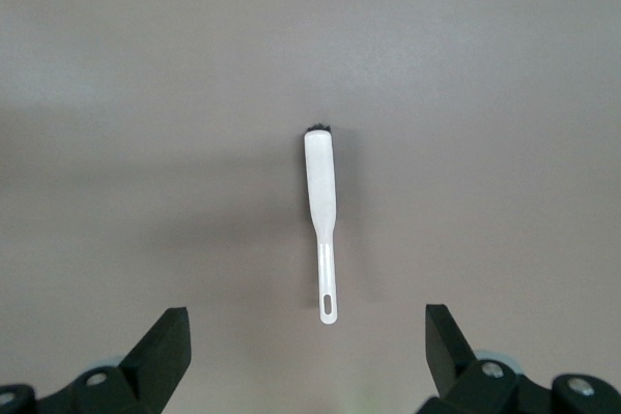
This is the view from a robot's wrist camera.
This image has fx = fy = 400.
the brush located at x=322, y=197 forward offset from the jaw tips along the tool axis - 417 mm
